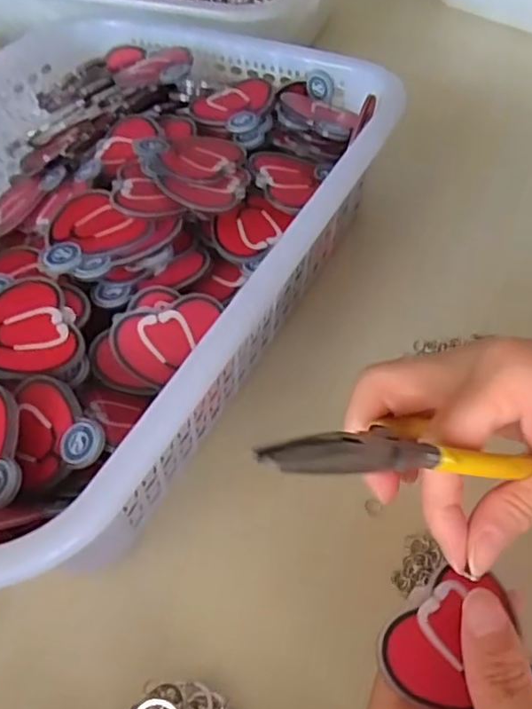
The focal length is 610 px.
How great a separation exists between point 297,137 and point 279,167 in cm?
3.7

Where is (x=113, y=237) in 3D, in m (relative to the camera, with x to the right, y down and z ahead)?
(-0.064, -0.053, 0.319)

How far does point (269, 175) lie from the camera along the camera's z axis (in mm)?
350

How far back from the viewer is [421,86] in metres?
0.549

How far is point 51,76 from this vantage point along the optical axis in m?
0.469

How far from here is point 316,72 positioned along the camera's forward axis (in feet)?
1.331

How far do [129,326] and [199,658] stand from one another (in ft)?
0.497

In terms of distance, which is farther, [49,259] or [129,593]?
[49,259]

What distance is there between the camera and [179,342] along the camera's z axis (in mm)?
311

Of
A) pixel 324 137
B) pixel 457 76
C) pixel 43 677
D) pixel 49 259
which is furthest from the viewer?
pixel 457 76

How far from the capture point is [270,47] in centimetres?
42.0

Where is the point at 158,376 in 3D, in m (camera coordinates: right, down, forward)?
(-0.045, 0.013, 0.310)

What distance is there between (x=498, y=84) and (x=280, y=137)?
0.280 metres

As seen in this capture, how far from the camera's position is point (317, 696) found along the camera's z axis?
0.784 feet

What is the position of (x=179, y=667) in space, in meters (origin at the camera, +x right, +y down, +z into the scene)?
(-0.032, 0.131, 0.258)

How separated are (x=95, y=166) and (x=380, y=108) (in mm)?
163

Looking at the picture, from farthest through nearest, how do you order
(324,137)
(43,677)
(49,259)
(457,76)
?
(457,76) → (324,137) → (49,259) → (43,677)

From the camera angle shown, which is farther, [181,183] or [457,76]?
[457,76]

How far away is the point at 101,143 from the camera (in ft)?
1.312

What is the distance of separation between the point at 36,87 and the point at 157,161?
0.172 m

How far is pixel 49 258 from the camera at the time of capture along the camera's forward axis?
31.6cm

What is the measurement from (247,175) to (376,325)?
0.290 meters
